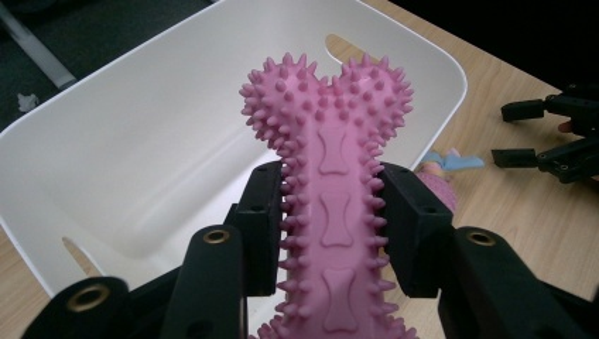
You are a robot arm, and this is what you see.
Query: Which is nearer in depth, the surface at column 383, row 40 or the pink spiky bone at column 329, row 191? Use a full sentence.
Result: In the depth comparison of the surface at column 383, row 40 and the pink spiky bone at column 329, row 191, the closer one is the pink spiky bone at column 329, row 191.
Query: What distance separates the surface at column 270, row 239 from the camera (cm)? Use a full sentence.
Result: Seen from the camera, the surface at column 270, row 239 lies at a depth of 7.5 cm.
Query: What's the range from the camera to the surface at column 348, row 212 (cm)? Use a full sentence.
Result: The surface at column 348, row 212 sits 8.3 cm from the camera.
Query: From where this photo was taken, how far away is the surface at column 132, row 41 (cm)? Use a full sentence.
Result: The distance between the lens and the surface at column 132, row 41 is 131.7 cm.
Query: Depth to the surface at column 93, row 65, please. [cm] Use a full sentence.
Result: The z-distance from the camera to the surface at column 93, row 65 is 124.0 cm.
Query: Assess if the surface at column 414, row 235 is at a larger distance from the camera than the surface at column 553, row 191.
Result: Nope
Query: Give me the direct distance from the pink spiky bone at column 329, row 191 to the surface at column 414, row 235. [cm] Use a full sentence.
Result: Taking depth into account, the pink spiky bone at column 329, row 191 and the surface at column 414, row 235 are 2.4 cm apart.
